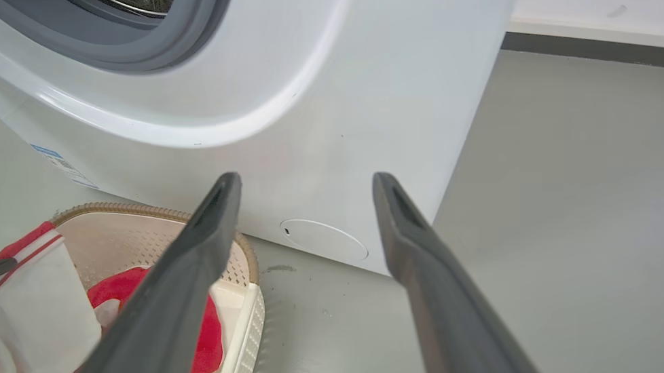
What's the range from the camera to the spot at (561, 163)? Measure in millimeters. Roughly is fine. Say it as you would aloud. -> Five hundred eighty-eight millimetres.
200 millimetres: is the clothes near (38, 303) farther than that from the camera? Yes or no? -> Yes.
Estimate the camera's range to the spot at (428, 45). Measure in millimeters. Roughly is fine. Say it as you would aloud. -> One hundred seventy-three millimetres.
